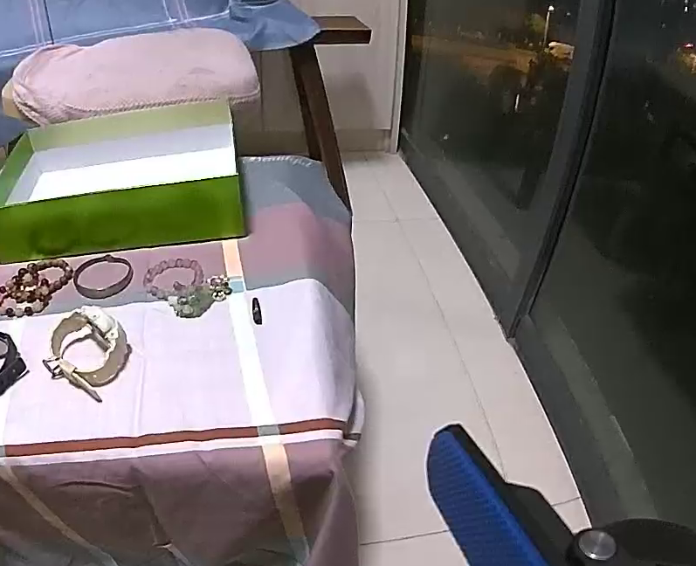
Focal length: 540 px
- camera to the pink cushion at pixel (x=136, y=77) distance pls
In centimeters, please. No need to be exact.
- I'd estimate 70 centimeters.
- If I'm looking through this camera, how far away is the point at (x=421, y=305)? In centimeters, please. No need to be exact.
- That's 112 centimeters.
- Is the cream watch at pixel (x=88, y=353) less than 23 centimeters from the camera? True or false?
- false
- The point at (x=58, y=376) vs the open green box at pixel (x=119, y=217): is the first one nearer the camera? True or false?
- true
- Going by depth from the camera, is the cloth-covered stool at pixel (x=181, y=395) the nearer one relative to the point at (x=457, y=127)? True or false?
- true
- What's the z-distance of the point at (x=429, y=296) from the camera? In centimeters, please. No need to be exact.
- Maybe 115 centimeters.
